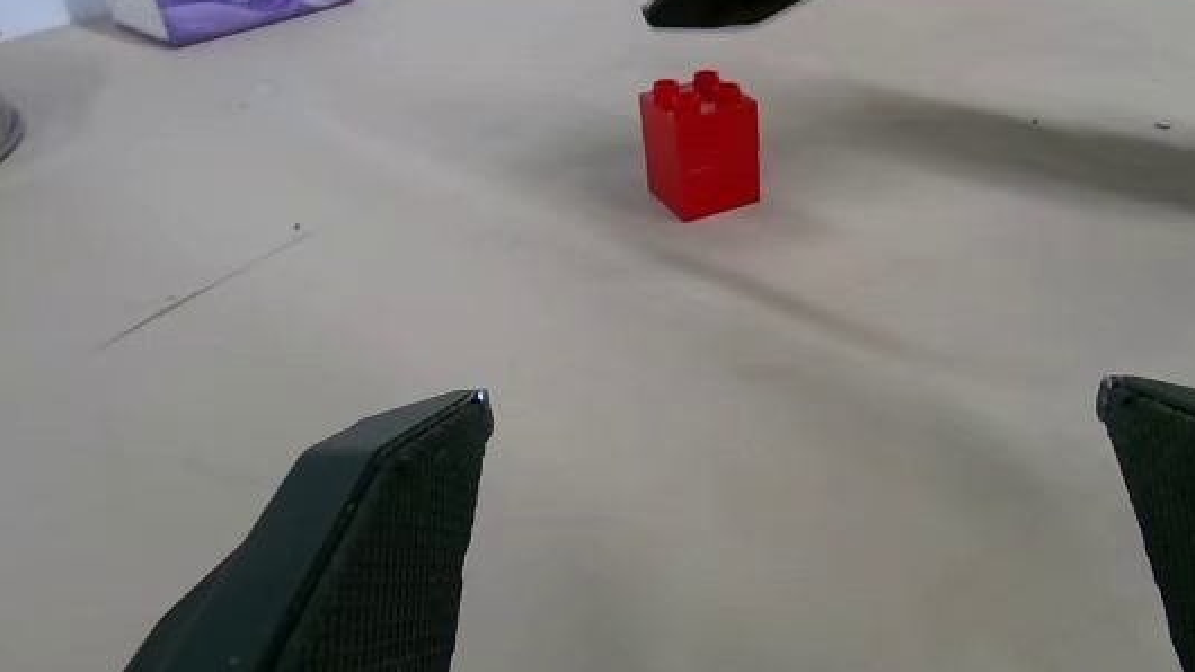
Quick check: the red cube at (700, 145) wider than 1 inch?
Yep.

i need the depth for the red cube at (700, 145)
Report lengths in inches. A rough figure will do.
11

